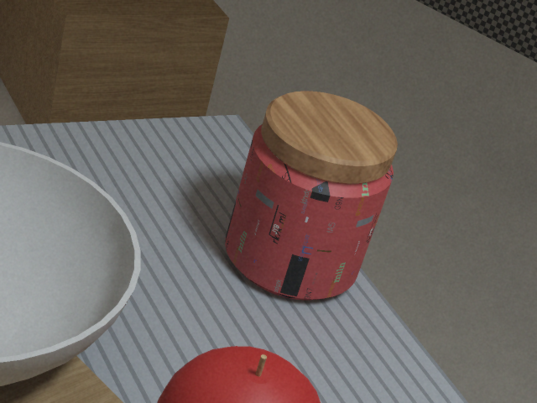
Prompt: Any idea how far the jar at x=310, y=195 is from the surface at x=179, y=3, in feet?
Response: roughly 4.8 feet

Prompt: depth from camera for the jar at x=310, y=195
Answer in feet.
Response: roughly 1.9 feet

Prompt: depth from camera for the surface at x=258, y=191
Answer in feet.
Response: roughly 2.0 feet

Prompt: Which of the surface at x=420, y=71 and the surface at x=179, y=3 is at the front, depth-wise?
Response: the surface at x=179, y=3

